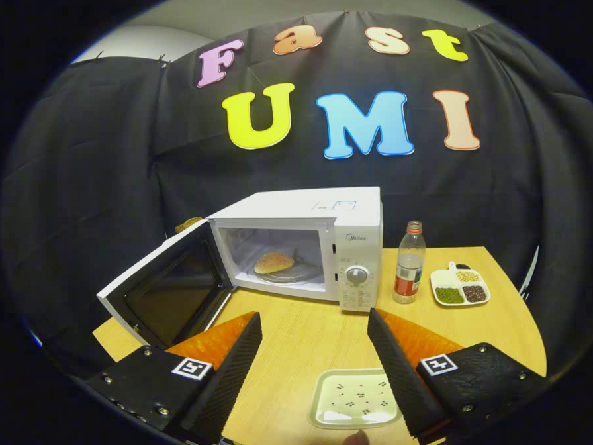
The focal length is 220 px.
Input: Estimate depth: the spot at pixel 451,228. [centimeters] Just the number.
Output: 64.3
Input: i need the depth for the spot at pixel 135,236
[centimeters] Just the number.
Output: 98.3
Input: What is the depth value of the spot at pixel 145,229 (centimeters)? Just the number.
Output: 96.9
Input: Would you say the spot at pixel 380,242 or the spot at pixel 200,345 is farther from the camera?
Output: spot at pixel 380,242
